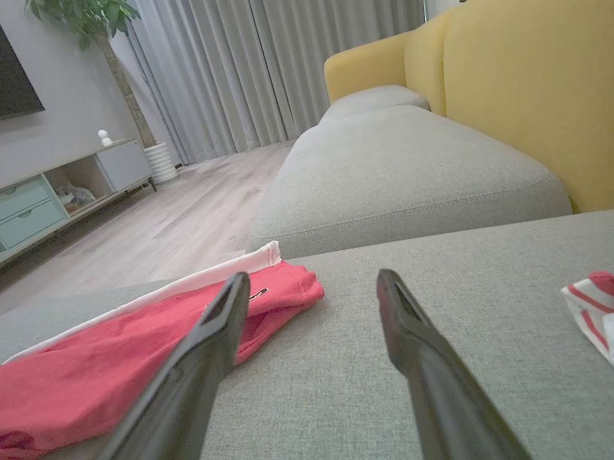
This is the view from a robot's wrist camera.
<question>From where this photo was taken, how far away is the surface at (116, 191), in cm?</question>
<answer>It's roughly 244.2 cm from the lens.</answer>
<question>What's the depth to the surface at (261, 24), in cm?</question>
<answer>The surface at (261, 24) sits about 313.0 cm away.</answer>
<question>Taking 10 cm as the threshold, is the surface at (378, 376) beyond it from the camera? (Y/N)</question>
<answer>Y.</answer>
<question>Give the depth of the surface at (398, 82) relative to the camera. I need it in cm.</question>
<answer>The depth is 240.1 cm.</answer>
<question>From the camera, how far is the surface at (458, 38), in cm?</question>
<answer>106.5 cm from the camera.</answer>
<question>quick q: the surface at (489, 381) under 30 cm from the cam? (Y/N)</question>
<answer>Y.</answer>
